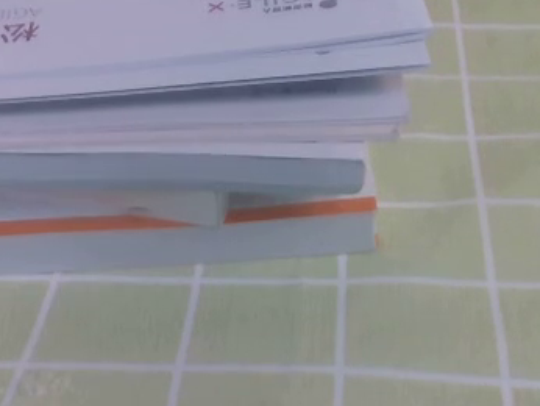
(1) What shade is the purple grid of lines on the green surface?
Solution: The lines are white, not purple.
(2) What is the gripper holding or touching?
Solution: No gripper is visible in the photo.
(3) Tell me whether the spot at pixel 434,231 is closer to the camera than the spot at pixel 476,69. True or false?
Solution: true
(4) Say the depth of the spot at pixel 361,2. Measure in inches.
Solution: Close to 12 in.
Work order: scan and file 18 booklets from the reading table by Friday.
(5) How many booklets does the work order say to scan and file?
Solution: 18 booklets
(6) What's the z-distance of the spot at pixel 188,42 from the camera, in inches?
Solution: Depth: 12 in.
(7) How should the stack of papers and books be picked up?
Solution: Support it from underneath and keep it level so the loose upper layers don't slide off.
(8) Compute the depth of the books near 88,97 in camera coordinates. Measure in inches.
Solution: 11 in or so.
